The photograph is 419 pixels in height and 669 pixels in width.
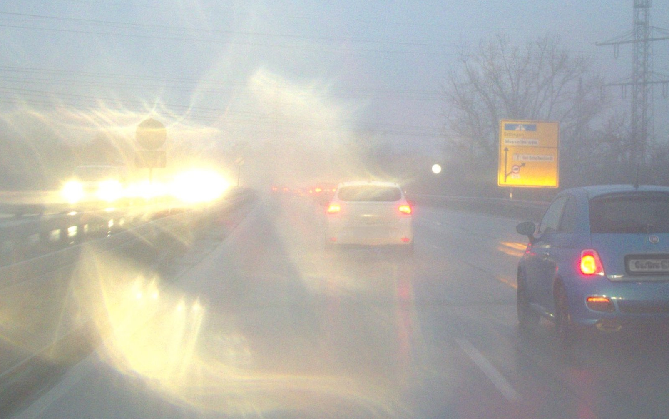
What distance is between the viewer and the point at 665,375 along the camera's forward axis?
11547 millimetres

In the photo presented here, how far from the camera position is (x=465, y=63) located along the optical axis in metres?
70.8

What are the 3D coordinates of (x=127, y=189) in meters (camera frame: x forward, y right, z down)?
(52.52, -7.61, -0.73)

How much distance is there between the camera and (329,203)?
26178 mm

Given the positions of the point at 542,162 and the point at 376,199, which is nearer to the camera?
the point at 376,199

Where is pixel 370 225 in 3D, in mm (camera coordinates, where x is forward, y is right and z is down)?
(26076, 665, 290)

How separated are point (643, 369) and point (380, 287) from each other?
14.7 m

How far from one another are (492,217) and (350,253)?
45.5 meters

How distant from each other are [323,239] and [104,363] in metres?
14.7

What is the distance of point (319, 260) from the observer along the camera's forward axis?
1021 inches

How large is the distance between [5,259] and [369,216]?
1248 cm

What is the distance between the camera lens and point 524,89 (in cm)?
7062

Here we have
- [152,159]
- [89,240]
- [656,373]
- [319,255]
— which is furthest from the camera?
[152,159]

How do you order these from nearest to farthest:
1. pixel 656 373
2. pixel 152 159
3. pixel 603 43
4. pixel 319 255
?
pixel 656 373 < pixel 319 255 < pixel 152 159 < pixel 603 43

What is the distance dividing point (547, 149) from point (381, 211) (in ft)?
150

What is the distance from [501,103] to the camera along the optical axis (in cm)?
7067

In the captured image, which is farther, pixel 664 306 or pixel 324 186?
pixel 324 186

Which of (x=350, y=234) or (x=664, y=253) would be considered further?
(x=350, y=234)

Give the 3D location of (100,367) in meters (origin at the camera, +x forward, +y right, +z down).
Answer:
(11.54, -1.89, 1.27)

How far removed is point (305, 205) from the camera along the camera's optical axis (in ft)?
85.9

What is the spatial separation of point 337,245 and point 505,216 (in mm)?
45542

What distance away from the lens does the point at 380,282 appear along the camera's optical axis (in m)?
26.2

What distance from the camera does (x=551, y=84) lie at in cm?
7047
